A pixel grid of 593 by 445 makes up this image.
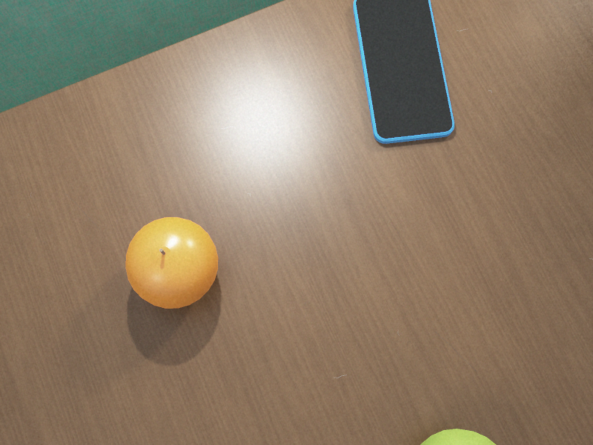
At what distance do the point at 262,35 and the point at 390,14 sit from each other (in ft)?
0.383

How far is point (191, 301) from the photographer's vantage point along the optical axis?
1.626 feet

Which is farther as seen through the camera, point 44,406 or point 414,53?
point 414,53

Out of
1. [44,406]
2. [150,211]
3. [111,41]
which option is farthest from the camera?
[111,41]

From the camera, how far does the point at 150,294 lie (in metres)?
0.481

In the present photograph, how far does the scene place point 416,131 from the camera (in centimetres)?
56.0

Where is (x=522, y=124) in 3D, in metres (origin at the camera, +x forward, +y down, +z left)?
(0.570, -0.085, -0.197)

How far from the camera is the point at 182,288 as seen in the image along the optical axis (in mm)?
479

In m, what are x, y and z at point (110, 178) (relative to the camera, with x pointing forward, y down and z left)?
(0.560, -0.038, 0.159)

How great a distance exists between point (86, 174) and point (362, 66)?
0.850ft

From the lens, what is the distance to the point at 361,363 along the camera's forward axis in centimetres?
51.7

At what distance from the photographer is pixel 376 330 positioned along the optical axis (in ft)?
1.719

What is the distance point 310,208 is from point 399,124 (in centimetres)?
10.7

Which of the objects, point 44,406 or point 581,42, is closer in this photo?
point 44,406

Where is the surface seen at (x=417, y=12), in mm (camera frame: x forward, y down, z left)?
(591, -190, -109)

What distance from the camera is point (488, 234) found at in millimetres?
544

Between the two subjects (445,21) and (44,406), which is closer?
(44,406)

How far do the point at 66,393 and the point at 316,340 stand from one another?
20.0 cm

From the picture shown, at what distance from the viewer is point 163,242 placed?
47.8 centimetres

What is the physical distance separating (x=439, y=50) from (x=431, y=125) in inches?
2.94

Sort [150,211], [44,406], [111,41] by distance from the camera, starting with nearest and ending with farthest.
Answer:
[44,406] < [150,211] < [111,41]

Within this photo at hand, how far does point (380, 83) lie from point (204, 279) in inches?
9.17

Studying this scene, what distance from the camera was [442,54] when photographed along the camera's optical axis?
0.589 m
